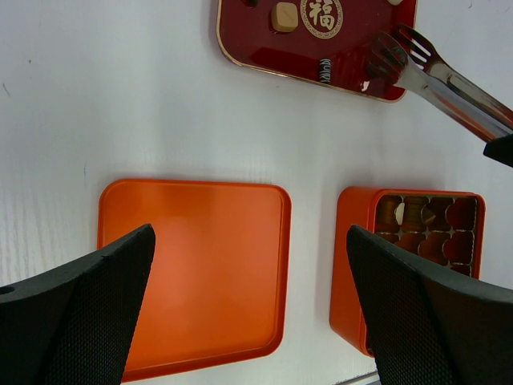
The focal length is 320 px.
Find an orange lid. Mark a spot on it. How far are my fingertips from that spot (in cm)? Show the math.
Where the fingertips would meet: pixel (250, 232), depth ≈ 14.9 cm
Orange lid: pixel (212, 310), depth ≈ 32.0 cm
Ahead = object depth - fingertip depth = 32.0 - 14.9 = 17.1 cm
Right of the fingertips ≈ -4.2 cm
Down from the fingertips ≈ 10.0 cm
Total distance = √(ahead² + right² + down²) = √(17.1² + (-4.2)² + 10.0²) = 20.2 cm
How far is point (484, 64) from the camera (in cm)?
45.7
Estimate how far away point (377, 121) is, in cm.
38.7
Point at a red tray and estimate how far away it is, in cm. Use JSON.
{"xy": [248, 39], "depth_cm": 31.4}
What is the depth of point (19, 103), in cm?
24.6
